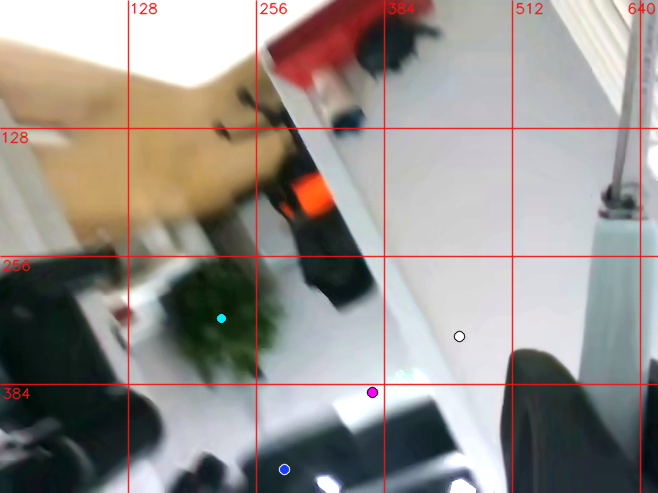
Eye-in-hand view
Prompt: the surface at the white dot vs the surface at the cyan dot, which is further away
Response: surface at the cyan dot

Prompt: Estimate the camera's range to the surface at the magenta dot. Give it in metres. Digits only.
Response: 4.37

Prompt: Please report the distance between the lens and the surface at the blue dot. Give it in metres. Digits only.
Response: 4.74

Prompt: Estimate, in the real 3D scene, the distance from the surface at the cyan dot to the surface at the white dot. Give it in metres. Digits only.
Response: 3.23

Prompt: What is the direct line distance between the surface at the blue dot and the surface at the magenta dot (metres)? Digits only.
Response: 0.99

